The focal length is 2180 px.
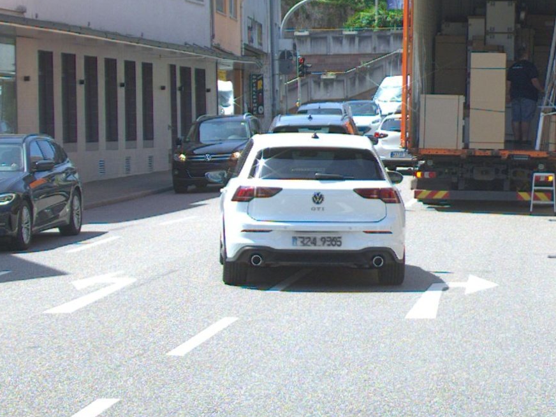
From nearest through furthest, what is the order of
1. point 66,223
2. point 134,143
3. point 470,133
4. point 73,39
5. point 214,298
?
point 214,298 → point 66,223 → point 470,133 → point 73,39 → point 134,143

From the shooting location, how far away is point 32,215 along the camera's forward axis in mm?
27961

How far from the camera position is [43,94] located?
45.3 m

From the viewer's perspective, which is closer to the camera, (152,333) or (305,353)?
(305,353)

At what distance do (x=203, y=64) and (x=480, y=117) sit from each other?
79.8ft

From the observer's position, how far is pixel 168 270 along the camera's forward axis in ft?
74.6

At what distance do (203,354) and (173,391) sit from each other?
6.99 ft

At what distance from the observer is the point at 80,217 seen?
2994 centimetres

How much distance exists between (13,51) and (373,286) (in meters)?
25.2

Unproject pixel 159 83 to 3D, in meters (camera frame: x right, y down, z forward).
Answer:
(-3.00, -3.15, 55.30)

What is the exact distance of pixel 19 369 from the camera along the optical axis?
13.9 m

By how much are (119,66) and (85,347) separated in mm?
36443

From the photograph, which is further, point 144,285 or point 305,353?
point 144,285

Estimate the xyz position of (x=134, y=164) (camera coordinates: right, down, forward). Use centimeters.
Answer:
(-345, -106, 5276)

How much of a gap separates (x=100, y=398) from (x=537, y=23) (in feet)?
99.2

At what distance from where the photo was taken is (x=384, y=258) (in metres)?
20.1

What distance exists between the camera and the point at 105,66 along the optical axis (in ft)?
168

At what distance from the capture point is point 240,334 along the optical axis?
16.3 m

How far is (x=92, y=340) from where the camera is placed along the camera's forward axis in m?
15.8

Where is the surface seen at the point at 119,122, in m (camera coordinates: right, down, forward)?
(-3.71, -2.01, 51.43)

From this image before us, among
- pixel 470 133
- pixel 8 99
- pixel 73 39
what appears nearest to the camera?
pixel 470 133

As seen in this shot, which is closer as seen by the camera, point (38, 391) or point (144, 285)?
point (38, 391)

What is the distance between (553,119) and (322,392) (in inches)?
1130
